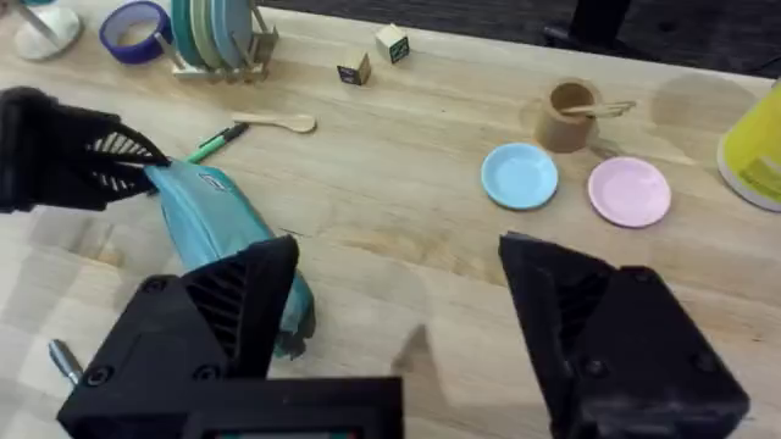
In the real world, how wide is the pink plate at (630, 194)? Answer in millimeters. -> around 77 mm
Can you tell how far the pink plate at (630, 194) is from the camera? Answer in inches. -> around 18.0 in
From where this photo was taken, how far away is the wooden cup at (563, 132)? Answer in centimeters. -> around 46.1 cm
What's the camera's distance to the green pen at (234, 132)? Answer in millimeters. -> around 549 mm
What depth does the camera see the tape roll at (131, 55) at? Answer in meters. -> around 0.610 m
